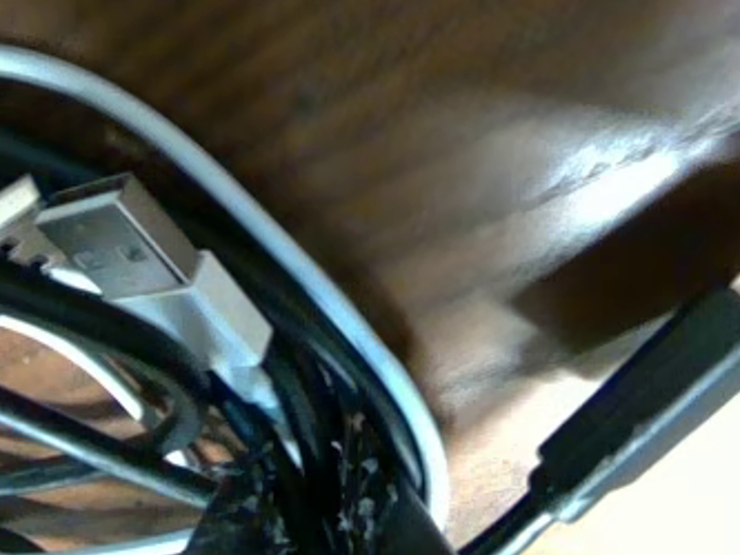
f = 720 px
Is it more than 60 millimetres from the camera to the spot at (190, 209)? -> Yep.
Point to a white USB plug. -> (132, 245)
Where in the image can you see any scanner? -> No scanner visible.
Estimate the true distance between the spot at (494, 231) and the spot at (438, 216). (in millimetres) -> 6 millimetres.
